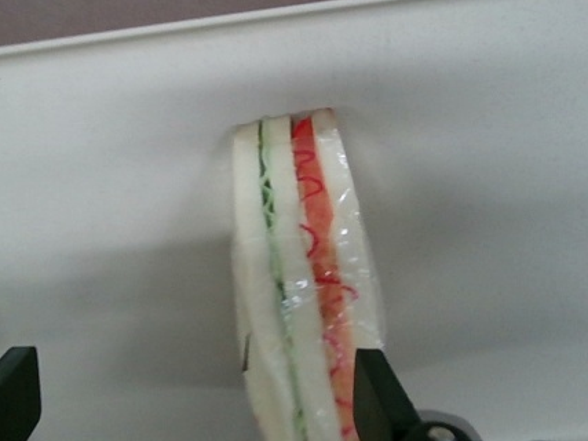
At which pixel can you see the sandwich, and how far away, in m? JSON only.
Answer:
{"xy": [294, 301], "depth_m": 0.204}

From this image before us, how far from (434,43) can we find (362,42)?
32mm

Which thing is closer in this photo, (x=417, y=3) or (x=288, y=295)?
(x=288, y=295)

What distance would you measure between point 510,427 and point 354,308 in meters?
0.18

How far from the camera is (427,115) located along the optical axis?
0.26m

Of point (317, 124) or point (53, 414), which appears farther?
point (53, 414)

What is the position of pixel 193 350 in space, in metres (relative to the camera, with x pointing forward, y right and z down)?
(0.290, -0.055, 0.070)

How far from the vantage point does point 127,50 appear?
228 mm

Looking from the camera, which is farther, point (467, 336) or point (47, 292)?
point (467, 336)

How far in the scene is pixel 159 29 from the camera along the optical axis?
0.732 feet

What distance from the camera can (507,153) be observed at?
0.874ft

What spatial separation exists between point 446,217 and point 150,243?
149 mm

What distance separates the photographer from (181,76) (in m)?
0.23

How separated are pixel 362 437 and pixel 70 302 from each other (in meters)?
0.19

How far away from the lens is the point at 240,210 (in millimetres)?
216

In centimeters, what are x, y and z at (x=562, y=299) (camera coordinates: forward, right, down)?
(30.1, 14.1, 4.1)

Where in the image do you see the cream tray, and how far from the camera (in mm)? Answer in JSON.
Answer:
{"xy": [72, 192], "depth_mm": 250}

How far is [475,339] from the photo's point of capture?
0.30 m

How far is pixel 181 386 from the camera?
0.976ft
